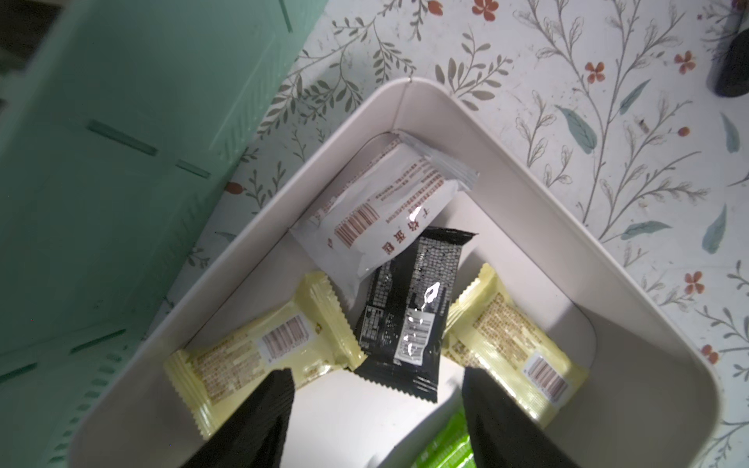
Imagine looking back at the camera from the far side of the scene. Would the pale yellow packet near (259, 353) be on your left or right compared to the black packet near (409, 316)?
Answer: right
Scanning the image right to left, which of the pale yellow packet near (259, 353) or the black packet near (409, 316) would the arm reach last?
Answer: the pale yellow packet
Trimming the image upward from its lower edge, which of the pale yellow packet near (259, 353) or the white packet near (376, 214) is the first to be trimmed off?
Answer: the pale yellow packet
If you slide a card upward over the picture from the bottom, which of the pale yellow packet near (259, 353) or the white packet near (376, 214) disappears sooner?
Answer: the pale yellow packet
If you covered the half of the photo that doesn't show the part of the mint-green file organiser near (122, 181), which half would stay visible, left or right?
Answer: left
